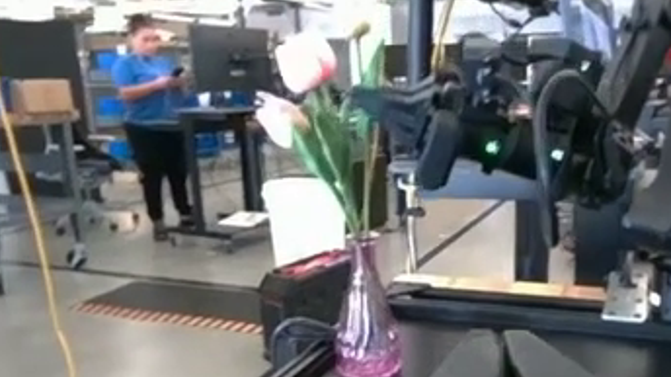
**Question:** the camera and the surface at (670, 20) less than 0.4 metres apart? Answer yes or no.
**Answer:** No.

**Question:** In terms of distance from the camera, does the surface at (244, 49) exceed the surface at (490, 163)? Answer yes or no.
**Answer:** Yes.

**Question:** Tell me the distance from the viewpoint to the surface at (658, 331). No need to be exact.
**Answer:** 0.7 metres.

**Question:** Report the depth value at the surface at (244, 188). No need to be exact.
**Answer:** 5.0 metres.

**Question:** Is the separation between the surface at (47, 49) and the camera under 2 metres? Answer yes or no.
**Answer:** No.

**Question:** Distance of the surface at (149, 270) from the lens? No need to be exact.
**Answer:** 4.2 metres.

